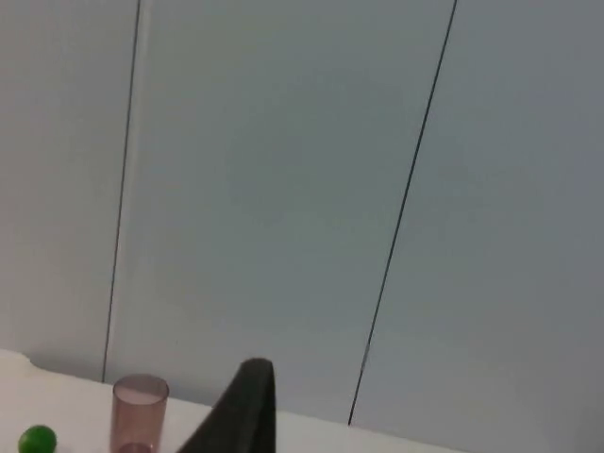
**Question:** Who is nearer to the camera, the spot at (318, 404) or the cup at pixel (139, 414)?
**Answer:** The cup at pixel (139, 414)

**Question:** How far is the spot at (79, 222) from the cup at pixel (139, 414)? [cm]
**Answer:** 31.3 cm

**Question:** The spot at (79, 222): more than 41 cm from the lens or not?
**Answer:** Yes

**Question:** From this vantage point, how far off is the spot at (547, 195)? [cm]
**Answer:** 78.3 cm

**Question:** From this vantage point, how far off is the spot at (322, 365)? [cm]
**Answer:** 89.8 cm

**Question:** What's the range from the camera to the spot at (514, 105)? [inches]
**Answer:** 29.5 in

